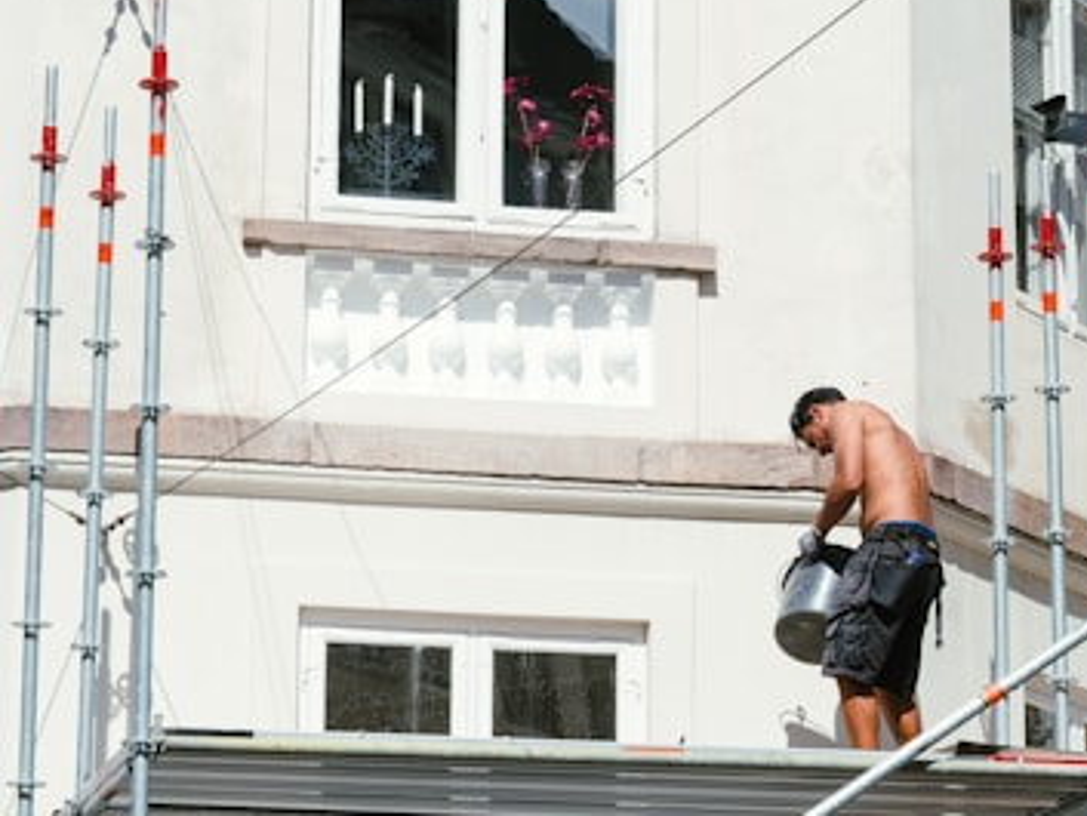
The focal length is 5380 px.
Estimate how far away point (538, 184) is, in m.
22.062
